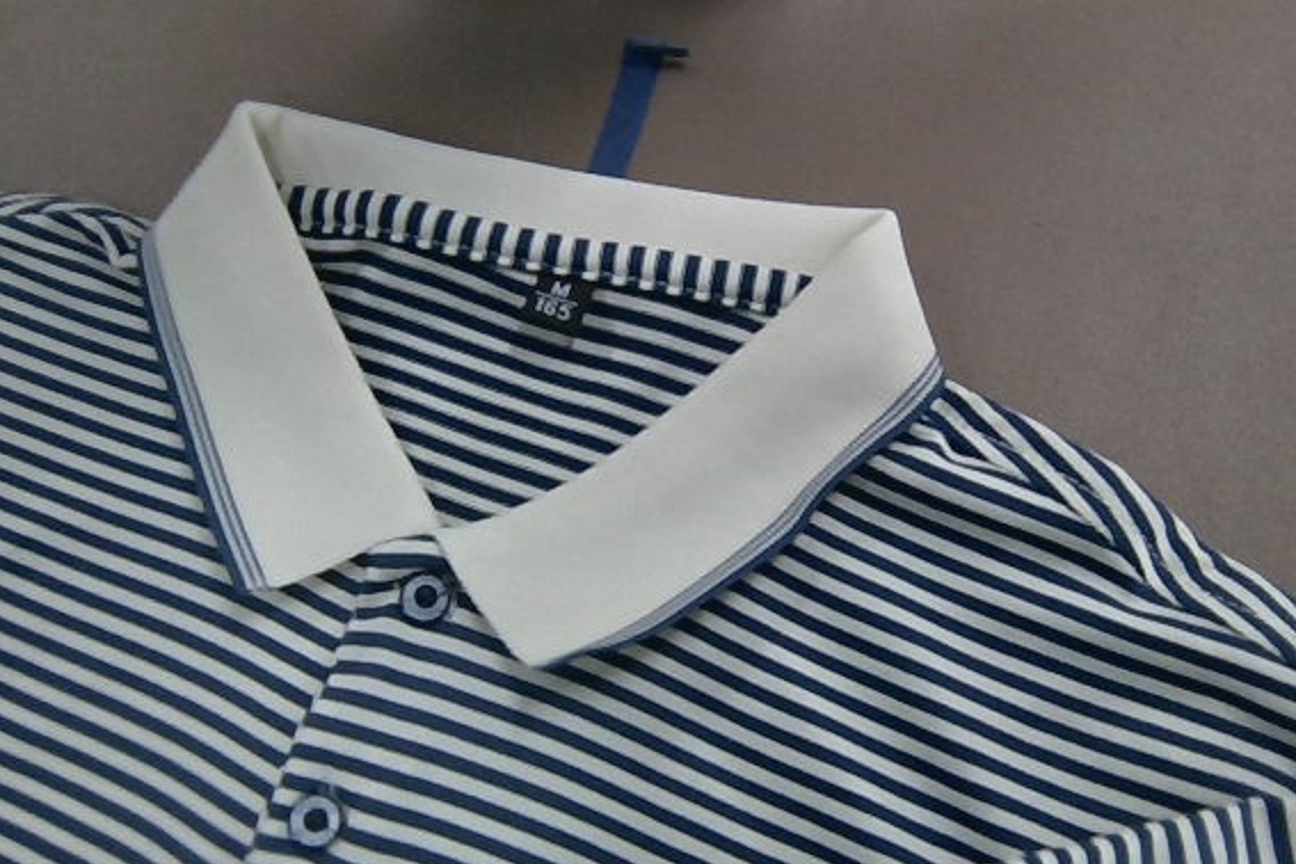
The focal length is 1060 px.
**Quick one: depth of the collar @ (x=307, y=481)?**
23.9 cm

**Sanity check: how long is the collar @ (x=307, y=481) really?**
16.4 cm

